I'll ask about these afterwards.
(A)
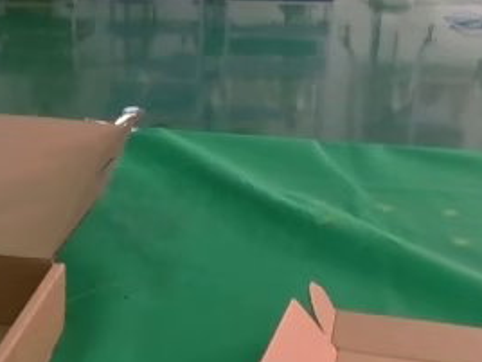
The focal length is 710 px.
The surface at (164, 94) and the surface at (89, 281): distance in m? 2.52
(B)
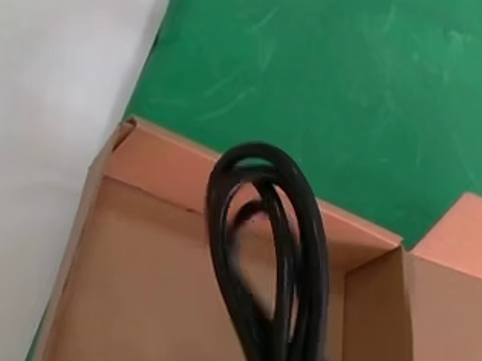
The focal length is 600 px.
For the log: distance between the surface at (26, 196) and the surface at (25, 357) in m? 0.08
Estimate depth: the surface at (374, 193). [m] 0.43
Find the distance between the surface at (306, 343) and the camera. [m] 0.16
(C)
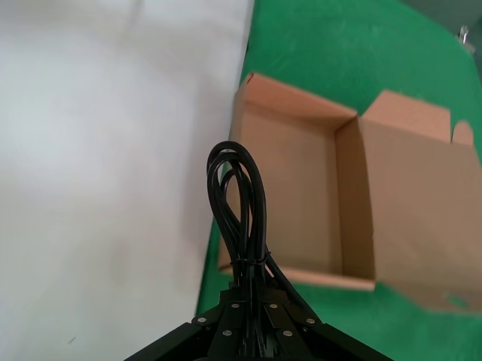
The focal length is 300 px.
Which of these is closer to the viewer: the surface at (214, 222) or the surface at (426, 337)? surface at (214, 222)
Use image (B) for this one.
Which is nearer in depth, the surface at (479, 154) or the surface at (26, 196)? surface at (26, 196)
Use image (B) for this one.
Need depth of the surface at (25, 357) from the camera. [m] 0.28
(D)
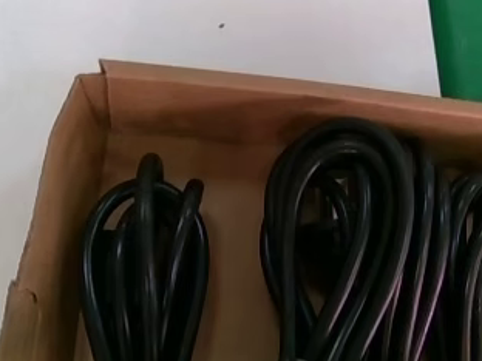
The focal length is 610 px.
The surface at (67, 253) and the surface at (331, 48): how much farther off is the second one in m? 0.07
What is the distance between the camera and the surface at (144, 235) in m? 0.22
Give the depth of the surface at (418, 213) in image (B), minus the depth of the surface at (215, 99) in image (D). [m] 0.21
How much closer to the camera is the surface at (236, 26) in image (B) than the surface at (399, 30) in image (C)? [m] 0.23
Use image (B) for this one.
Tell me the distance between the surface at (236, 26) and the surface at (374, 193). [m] 0.15
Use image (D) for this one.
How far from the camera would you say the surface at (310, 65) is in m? 0.29
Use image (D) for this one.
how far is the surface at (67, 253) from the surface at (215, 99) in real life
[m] 0.08
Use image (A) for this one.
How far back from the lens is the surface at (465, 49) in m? 3.96
